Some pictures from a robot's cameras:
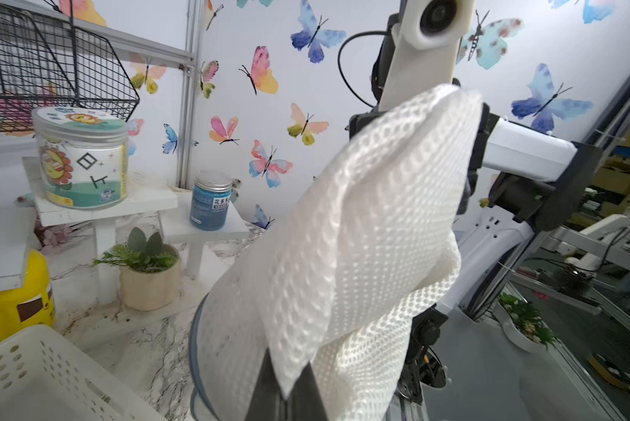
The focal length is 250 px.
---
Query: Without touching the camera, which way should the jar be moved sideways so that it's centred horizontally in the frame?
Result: right
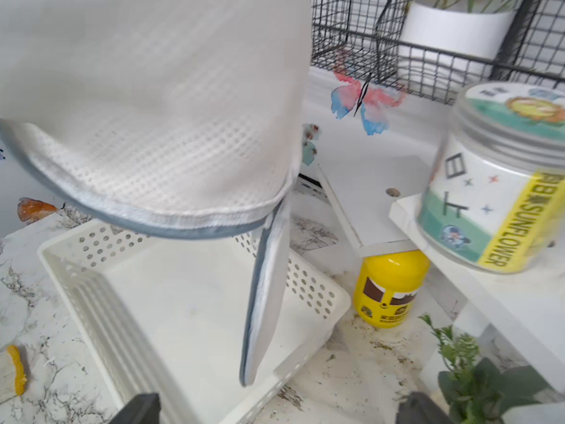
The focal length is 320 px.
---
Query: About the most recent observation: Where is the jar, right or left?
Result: right
